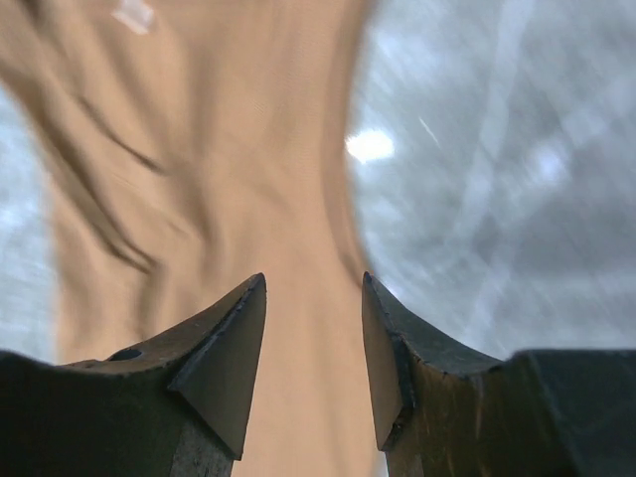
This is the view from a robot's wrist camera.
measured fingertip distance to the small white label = 19.9 centimeters
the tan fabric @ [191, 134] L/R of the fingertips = left
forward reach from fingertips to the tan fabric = 11.1 centimeters
